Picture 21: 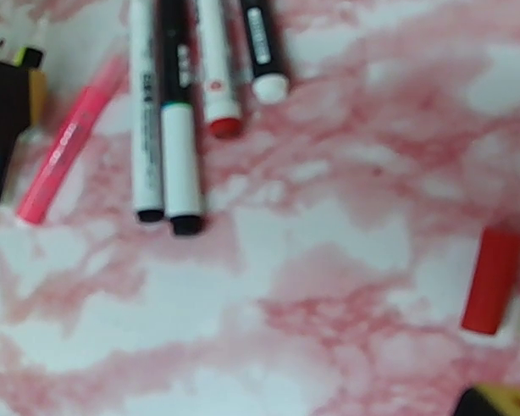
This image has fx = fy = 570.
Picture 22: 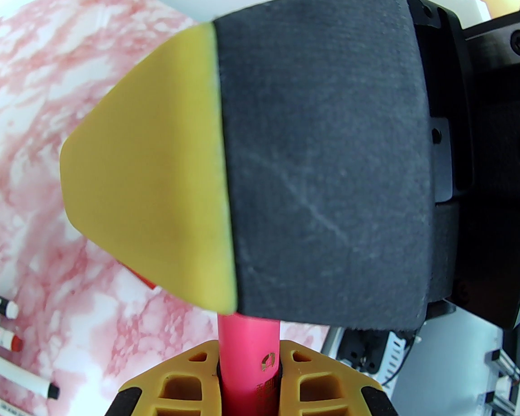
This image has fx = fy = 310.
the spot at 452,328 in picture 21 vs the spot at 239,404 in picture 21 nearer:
the spot at 452,328 in picture 21
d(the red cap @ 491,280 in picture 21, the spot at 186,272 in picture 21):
145 mm
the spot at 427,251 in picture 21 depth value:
216 mm
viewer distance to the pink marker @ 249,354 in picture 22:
64 mm
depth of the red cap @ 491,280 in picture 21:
189 mm
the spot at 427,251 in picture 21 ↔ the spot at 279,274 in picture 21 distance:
66 mm
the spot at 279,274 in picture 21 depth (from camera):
247 mm
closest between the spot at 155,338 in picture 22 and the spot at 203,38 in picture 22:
the spot at 203,38 in picture 22
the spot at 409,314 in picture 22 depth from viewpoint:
42 mm
